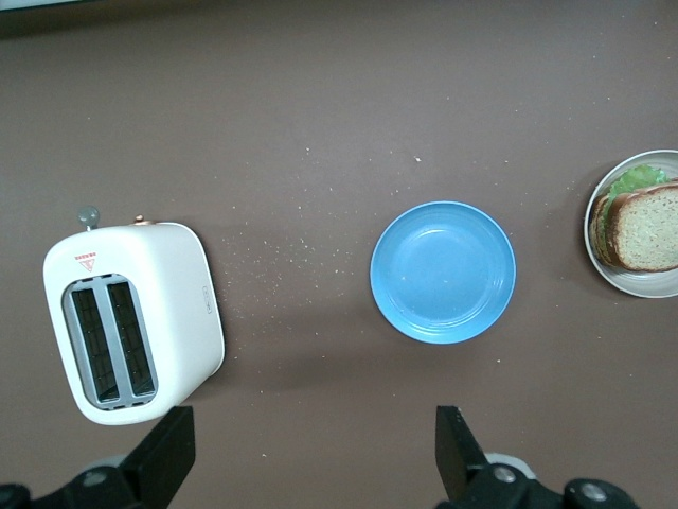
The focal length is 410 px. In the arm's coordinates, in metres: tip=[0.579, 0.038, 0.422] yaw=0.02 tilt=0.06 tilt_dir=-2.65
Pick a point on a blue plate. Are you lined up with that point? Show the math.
Blue plate: pixel (443, 260)
Spot straight below the gripper: (352, 267)
Error right in the picture ≈ 0.127 m
Error up in the picture ≈ 0.008 m
Picture right, in the arm's axes = (cos(yaw), sin(yaw)) = (cos(0.02), sin(0.02)) = (1.000, 0.020)
Picture up, in the arm's axes = (-sin(yaw), cos(yaw)) = (-0.020, 1.000)
Move = error right × picture right + error up × picture up = 0.127 × (1.000, 0.020) + 0.008 × (-0.020, 1.000) = (0.127, 0.011) m
Goal = tip + move = (0.579, 0.038) + (0.127, 0.011) = (0.706, 0.049) m
Length of the move = √(0.127² + 0.011²) = 0.127 m
Lined up (within 0.02 m)? 0.127 ≥ 0.02, so no
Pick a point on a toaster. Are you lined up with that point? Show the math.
Toaster: pixel (130, 288)
Spot straight below the gripper: (352, 267)
Error right in the picture ≈ -0.234 m
Error up in the picture ≈ 0.002 m
Picture right, in the arm's axes = (cos(yaw), sin(yaw)) = (cos(0.02), sin(0.02)) = (1.000, 0.020)
Picture up, in the arm's axes = (-sin(yaw), cos(yaw)) = (-0.020, 1.000)
Move = error right × picture right + error up × picture up = -0.234 × (1.000, 0.020) + 0.002 × (-0.020, 1.000) = (-0.234, -0.003) m
Goal = tip + move = (0.579, 0.038) + (-0.234, -0.003) = (0.345, 0.035) m
Length of the move = √((-0.234)² + (-0.003)²) = 0.234 m
Lined up (within 0.02 m)? 0.234 ≥ 0.02, so no
